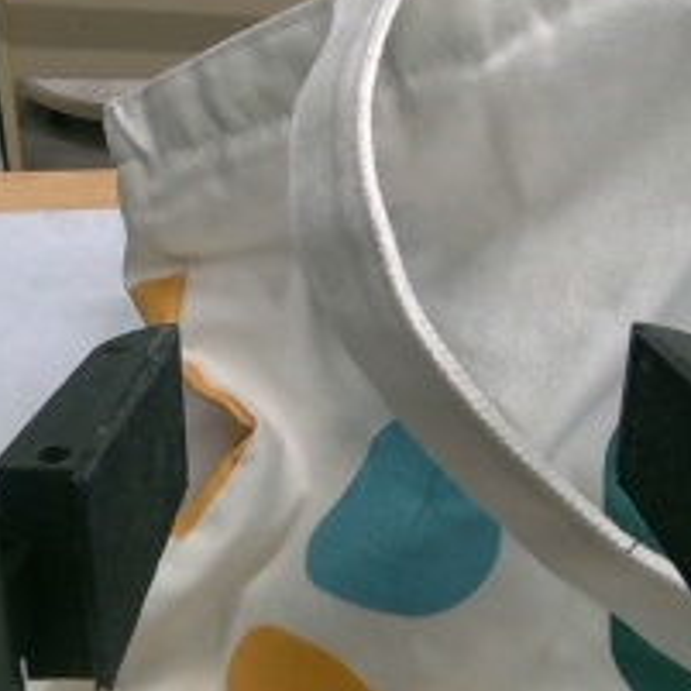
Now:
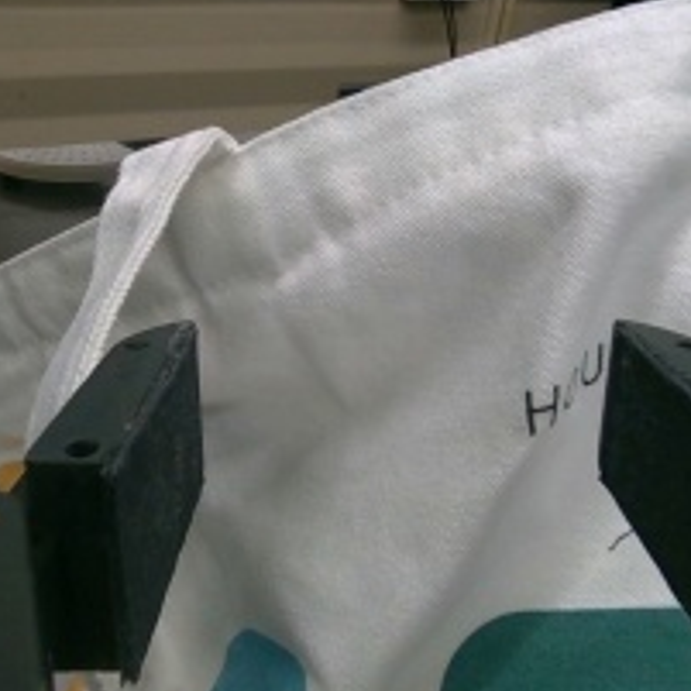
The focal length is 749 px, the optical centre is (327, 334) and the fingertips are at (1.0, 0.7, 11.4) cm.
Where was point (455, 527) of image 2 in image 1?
[655, 275]
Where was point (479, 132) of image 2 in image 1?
out of view
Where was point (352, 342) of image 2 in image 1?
[552, 121]
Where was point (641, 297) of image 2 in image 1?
out of view
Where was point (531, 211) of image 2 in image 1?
out of view
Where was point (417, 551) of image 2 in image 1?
[611, 303]
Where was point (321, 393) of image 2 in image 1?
[503, 183]
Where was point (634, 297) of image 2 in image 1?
out of view
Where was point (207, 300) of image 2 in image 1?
[408, 86]
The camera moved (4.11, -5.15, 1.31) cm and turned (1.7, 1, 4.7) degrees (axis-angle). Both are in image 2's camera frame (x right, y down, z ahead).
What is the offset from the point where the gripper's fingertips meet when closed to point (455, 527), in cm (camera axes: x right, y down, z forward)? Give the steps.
Match in image 1: (655, 275)
Lens distortion: small
With the camera's turn undone = (655, 275) rotated by (-1.7, -1, -4.7) degrees = (634, 272)
Shift in y = 272 - 527 = -255 px
Pixels from centre = 272 - 334 = -62 px
Depth = (focal length * move down - pixels from centre * move ahead) / shift = (749 * (-5.15) - (-62) * 1.31) / (-255) = (-3857.35 - (-81.22)) / (-255) = -3776.13 / (-255) = 14.8 cm
Right of the camera = (x - centre x) * depth / focal length = (455 - 327) * 14.8 / 749 = 2.5 cm
Down from the camera = (y - centre y) * depth / focal length = (527 - 334) * 14.8 / 749 = 3.8 cm
Offset = (right, down, depth) - fingertips = (2.5, 3.8, 14.8) - (1.0, 0.7, 11.4) = (1.5, 3.1, 3.4) cm
Between the fingers? no
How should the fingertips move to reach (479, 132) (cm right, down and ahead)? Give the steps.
Match in image 1: out of view, so can't triangulate
Estimated depth ~ 15.5 cm
Right of the camera = (x - centre x) * depth / focal length = (479 - 327) * 15.5 / 749 = 3.1 cm
Down from the camera = (y - centre y) * depth / focal length = (132 - 334) * 15.5 / 749 = -4.2 cm
Offset = (right, down, depth) - fingertips = (3.1, -4.2, 15.5) - (1.0, 0.7, 11.4) = (2.1, -4.9, 4.1) cm
Between the fingers? no
